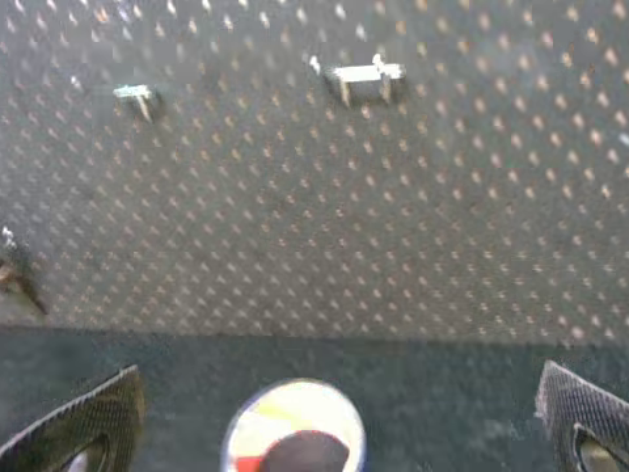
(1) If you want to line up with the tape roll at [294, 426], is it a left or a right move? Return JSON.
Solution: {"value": "left"}
